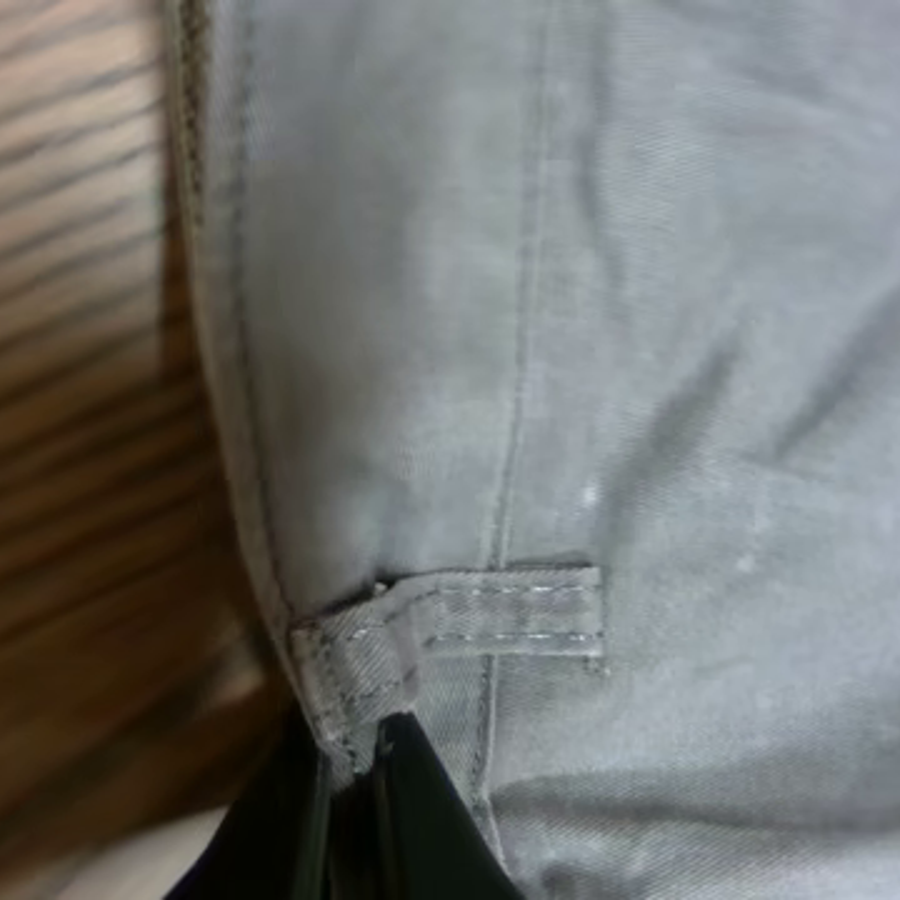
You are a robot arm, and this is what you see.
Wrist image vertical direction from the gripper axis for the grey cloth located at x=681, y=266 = up
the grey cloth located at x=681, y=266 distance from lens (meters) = 0.106
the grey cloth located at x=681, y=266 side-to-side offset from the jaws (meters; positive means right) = 0.043
